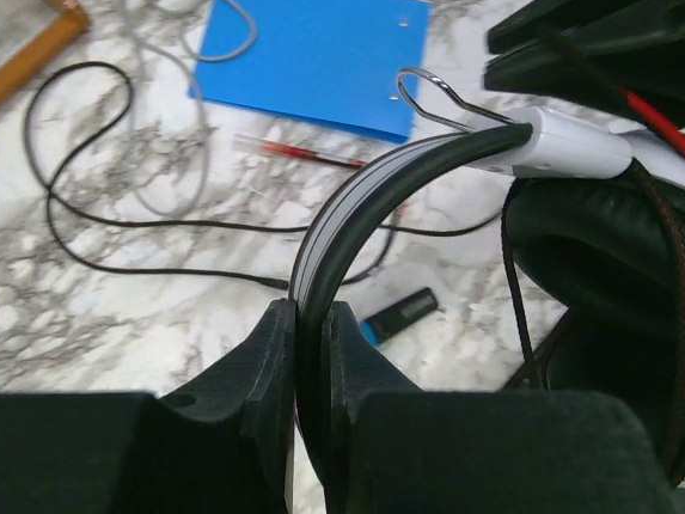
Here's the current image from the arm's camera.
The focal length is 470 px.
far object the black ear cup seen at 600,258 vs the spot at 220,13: The spot at 220,13.
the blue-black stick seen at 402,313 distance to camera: 440 millimetres.
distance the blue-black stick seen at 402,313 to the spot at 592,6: 309 millimetres.
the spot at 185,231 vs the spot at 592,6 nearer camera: The spot at 592,6.
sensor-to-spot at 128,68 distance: 461 millimetres.
